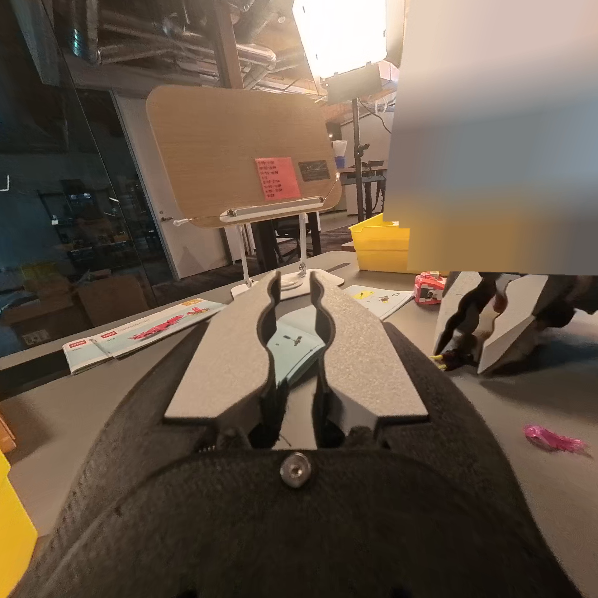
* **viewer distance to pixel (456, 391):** 7 cm
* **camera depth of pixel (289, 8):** 242 cm
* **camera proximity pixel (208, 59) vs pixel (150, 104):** pixel (150, 104)
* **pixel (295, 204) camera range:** 48 cm
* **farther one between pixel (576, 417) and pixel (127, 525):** pixel (576, 417)
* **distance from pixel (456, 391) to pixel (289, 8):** 368 cm
